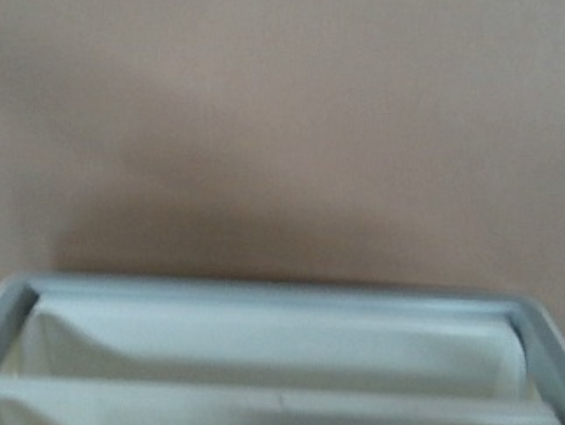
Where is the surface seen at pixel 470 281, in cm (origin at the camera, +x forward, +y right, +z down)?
(36.5, 10.0, 3.7)

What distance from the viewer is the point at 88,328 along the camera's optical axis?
1.168 ft

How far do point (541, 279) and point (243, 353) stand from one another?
6.37 inches

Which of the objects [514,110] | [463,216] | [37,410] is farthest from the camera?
[463,216]

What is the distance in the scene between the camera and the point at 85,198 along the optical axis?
35.4 centimetres

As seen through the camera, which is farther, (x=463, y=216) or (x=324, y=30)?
(x=463, y=216)

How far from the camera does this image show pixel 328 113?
1.077 ft

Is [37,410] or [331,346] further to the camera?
[331,346]

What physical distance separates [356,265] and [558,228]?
10.4cm

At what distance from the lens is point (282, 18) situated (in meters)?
0.310

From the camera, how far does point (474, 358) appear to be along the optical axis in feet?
1.167

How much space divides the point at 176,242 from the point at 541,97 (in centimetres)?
19.3

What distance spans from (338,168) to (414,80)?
5.5 centimetres

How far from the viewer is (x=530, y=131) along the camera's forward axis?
1.073 feet

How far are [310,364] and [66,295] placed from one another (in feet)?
0.444

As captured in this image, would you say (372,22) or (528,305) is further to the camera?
(528,305)

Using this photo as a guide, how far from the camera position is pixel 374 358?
0.359 meters

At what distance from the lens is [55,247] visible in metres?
0.368

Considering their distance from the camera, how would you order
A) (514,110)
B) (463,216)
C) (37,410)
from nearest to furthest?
(37,410) < (514,110) < (463,216)

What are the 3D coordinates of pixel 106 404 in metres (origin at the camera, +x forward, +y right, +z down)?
(0.293, -0.077, 0.084)

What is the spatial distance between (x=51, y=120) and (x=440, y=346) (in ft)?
0.749

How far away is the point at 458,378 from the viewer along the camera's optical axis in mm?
361

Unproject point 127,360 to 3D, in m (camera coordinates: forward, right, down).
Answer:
(0.363, -0.084, 0.080)
